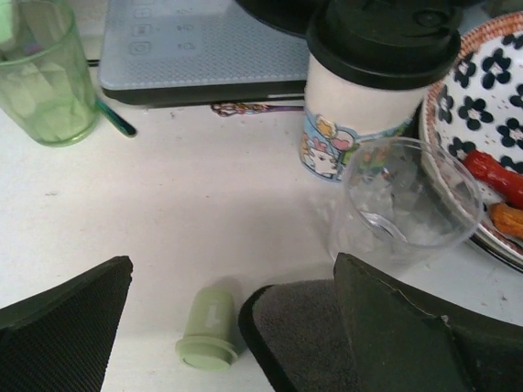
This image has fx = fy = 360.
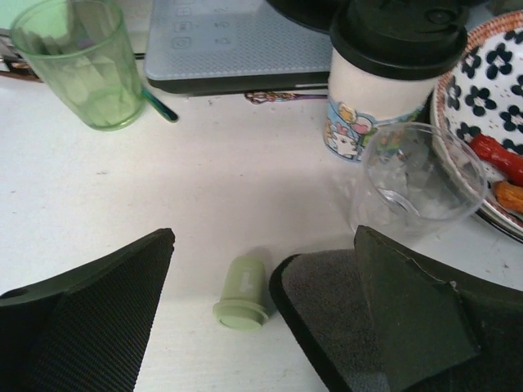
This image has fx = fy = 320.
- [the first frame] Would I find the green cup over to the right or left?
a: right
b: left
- b
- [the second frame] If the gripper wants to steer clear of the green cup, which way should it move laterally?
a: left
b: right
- b
